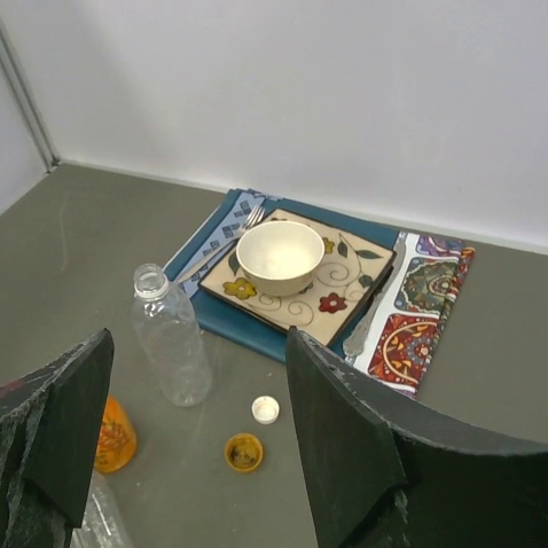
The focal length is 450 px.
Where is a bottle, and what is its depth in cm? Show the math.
Location: (165, 321)
Endpoints: (140, 343), (198, 327)
Size in pixels = √((198 - 140)² + (343 - 327)²) = 60 px
Physical size ≈ 6.1 cm
Distance = focal length × physical size / size in pixels = 450 × 6.1 / 60 = 45.8 cm
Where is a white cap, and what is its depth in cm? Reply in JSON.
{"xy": [264, 409], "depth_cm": 52.0}
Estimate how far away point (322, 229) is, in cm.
70.7
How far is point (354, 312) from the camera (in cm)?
58.3
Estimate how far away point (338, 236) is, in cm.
69.2
